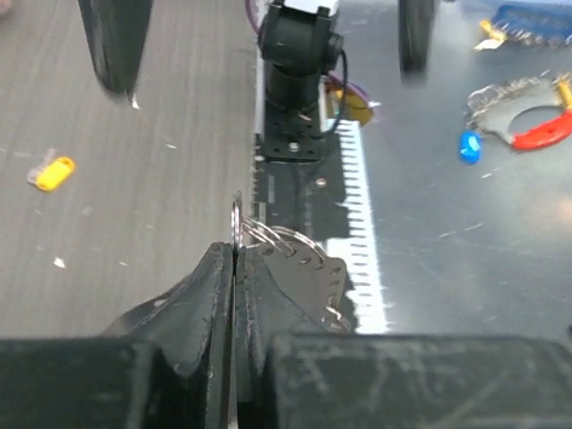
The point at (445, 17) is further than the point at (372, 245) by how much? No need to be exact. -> Roughly 241 mm farther from the camera.
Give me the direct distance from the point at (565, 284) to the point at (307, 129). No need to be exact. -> Straight line: 320 mm.
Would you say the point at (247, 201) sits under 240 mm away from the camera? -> No.
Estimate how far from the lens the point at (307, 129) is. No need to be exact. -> That's 632 mm.
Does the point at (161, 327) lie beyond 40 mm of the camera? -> Yes.
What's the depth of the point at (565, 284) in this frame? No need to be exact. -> Around 564 mm.
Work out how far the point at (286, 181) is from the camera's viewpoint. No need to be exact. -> Looks like 594 mm.
